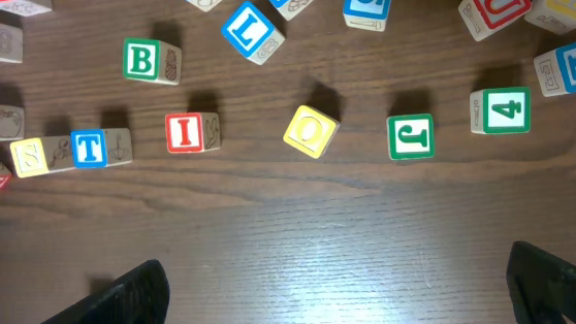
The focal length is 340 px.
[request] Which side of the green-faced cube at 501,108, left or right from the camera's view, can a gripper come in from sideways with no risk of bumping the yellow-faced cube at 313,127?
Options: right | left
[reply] right
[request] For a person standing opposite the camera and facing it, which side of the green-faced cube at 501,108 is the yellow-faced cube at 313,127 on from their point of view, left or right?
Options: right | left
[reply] right
